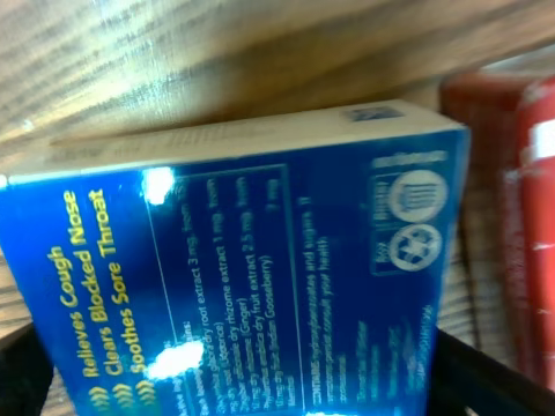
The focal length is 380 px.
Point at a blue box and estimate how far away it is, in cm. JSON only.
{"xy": [226, 249], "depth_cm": 6.2}
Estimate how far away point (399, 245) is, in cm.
6.0
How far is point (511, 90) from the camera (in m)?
0.061
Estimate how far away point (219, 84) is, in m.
0.081
